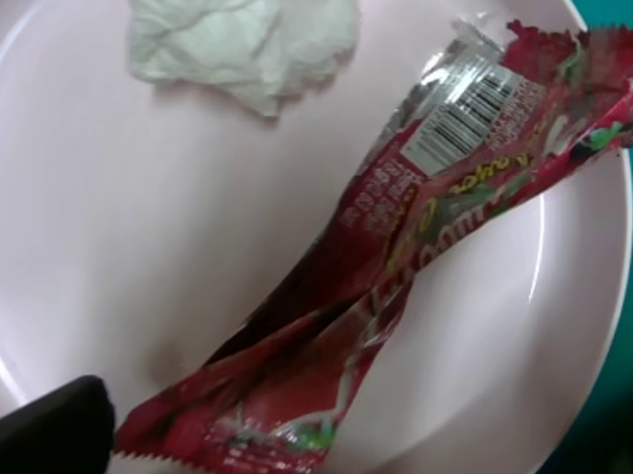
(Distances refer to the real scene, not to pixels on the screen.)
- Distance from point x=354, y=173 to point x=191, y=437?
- Roughly 74 mm in a straight line.
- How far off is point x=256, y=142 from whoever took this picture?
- I'd estimate 149 mm.
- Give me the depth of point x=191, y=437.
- It's roughly 128 mm from the lens.
